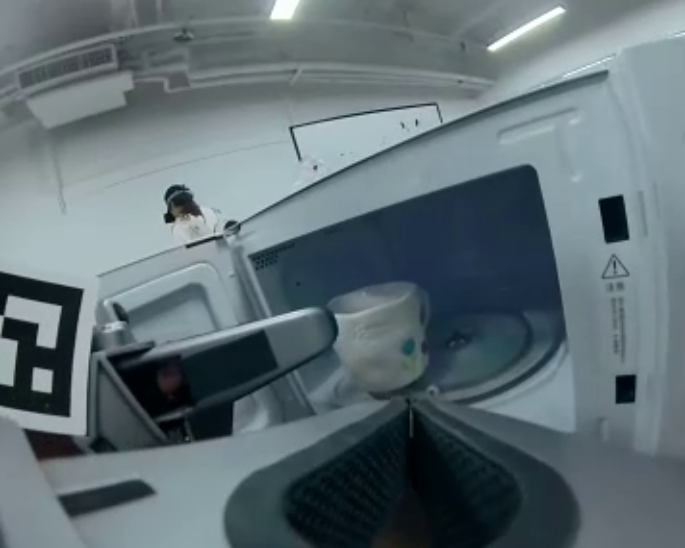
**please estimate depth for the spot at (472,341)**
Roughly 31.3 centimeters from the viewpoint.

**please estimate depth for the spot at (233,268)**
Roughly 31.0 centimeters from the viewpoint.

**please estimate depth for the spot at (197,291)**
Roughly 29.0 centimeters from the viewpoint.

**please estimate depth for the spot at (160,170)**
Roughly 298.4 centimeters from the viewpoint.

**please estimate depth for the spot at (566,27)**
Roughly 274.9 centimeters from the viewpoint.

